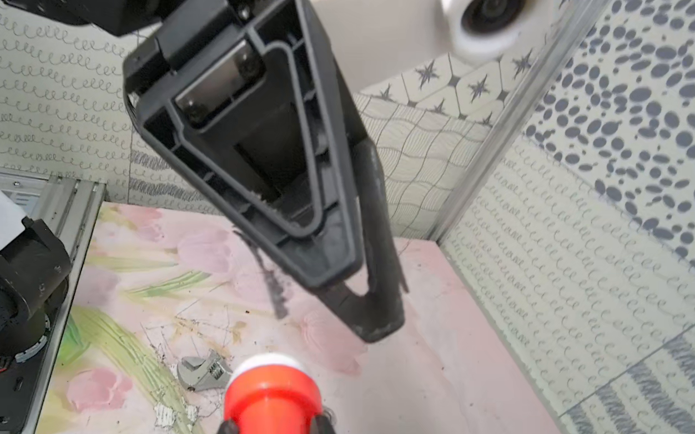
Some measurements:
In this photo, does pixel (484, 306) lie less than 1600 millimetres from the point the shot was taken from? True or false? true
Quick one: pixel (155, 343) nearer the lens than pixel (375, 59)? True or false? false
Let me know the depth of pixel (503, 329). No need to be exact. 771 millimetres
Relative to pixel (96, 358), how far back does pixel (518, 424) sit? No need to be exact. 215 millimetres
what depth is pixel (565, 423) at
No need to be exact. 660 millimetres
